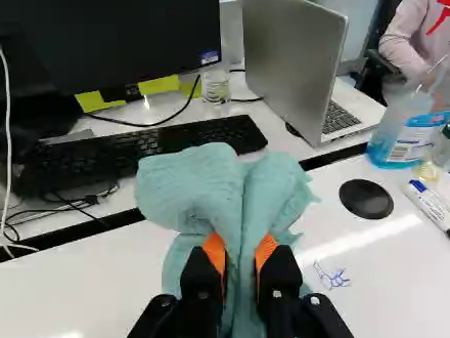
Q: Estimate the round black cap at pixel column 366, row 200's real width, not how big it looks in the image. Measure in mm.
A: A grasp on the round black cap at pixel column 366, row 200 requires a jaw opening of about 91 millimetres.
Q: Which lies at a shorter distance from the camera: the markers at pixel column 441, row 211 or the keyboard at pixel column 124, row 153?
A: Checking the markers at pixel column 441, row 211 against the keyboard at pixel column 124, row 153, the one with less depth is the markers.
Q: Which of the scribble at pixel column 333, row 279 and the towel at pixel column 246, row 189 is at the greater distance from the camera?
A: Of the scribble at pixel column 333, row 279 and the towel at pixel column 246, row 189, the more remote from the camera is the scribble.
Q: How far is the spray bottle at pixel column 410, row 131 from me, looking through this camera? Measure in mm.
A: The depth of the spray bottle at pixel column 410, row 131 is 402 millimetres.
